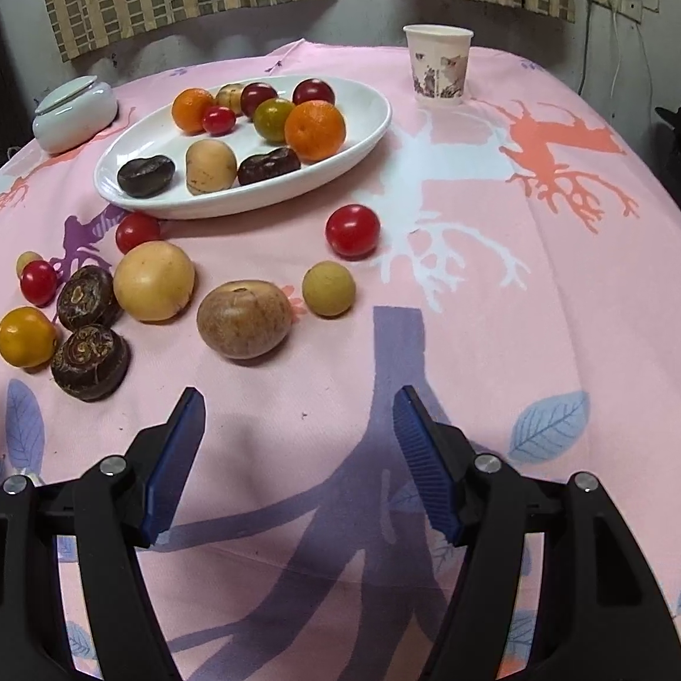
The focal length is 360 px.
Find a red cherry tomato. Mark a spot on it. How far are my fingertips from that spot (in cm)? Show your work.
Where the fingertips would meet: pixel (304, 400), depth ≈ 12.9 cm
Red cherry tomato: pixel (353, 229), depth ≈ 18.5 cm
Ahead = object depth − fingertip depth = 18.5 − 12.9 = 5.6 cm
Right of the fingertips ≈ 2.6 cm
Down from the fingertips ≈ -7.4 cm
Total distance = √(ahead² + right² + down²) = √(5.6² + 2.6² + (-7.4)²) = 9.6 cm
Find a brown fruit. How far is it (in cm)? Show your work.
Pixel: (242, 319)
Edge pixels: (199, 334), (290, 303)
Span in pixels = √((290 − 199)² + (334 − 303)²) = 96 px
Actual span ≈ 4.2 cm
Distance = focal length × actual span ÷ span in pixels = 360 × 4.2 ÷ 96 = 15.8 cm
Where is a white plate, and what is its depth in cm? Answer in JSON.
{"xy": [366, 110], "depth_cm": 28.3}
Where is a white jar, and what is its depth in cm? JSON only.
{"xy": [76, 110], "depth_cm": 37.5}
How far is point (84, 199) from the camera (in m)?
0.282
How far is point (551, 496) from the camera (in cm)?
6.4
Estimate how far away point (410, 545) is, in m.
0.104
